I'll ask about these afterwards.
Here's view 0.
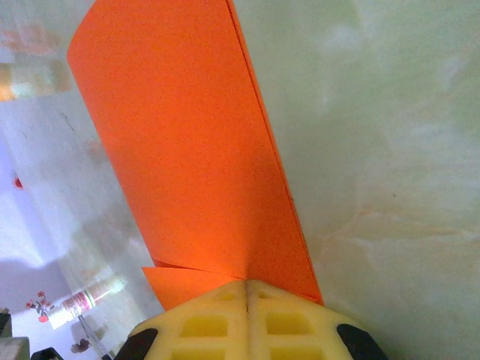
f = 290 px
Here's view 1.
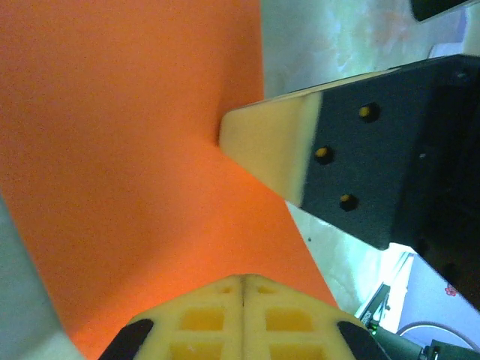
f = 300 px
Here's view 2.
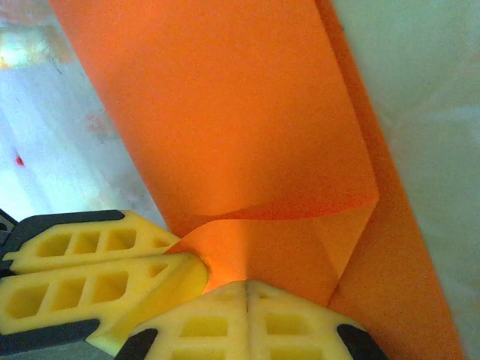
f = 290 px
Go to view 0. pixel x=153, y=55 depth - 8.6 cm
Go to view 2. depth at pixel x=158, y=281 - 9.1 cm
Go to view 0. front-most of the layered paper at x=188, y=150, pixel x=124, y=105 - the layered paper at x=188, y=150
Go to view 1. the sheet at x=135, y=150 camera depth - 8.9 cm
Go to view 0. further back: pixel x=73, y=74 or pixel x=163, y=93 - pixel x=73, y=74
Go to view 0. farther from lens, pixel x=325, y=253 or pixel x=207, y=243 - pixel x=207, y=243
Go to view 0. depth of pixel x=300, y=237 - 6.9 cm
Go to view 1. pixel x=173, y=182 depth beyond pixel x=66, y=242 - 2.3 cm
